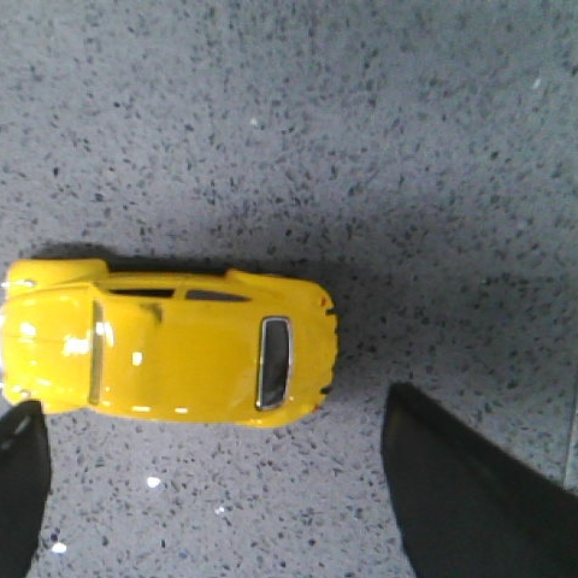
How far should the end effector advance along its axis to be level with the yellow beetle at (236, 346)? About 4.8 centimeters.
